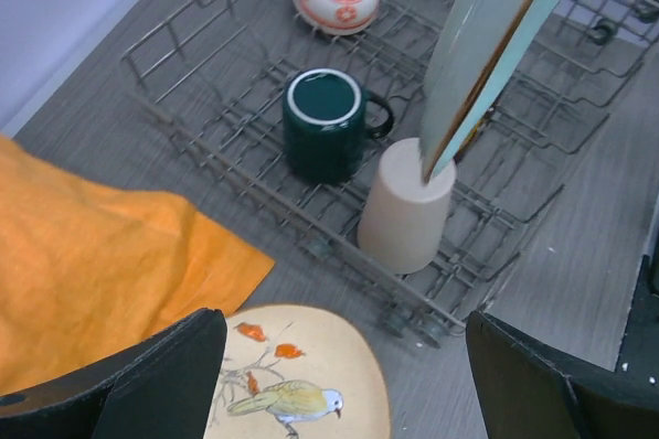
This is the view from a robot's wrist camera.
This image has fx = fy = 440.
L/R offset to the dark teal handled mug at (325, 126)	2.1 cm left
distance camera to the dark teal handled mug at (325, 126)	40.2 cm
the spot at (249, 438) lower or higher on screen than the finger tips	lower
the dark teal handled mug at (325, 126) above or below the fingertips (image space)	above
